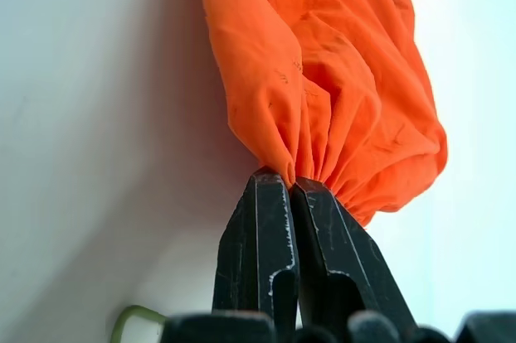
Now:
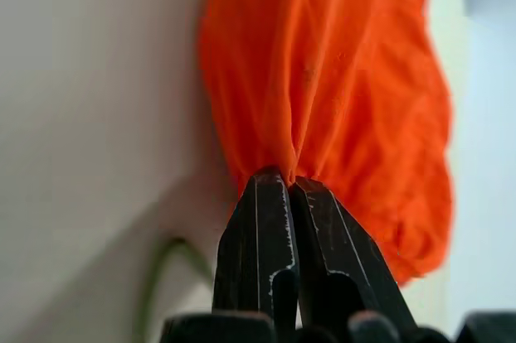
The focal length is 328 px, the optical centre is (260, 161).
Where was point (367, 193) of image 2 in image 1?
hidden
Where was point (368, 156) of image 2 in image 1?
hidden
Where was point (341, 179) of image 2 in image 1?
hidden
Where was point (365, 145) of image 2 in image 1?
hidden
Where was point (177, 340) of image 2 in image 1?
on the gripper
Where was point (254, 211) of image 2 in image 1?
on the gripper
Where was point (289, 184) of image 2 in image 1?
on the gripper
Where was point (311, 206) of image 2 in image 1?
on the gripper
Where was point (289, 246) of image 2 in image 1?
on the gripper
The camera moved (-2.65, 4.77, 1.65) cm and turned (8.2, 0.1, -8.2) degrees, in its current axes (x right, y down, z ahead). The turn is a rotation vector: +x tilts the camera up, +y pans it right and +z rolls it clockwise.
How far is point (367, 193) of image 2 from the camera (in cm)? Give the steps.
Same point in image 1: hidden, so can't triangulate
Depth by eye ≈ 13.6 cm
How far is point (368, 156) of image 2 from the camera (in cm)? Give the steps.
Same point in image 1: hidden, so can't triangulate
Depth by eye ≈ 13.6 cm
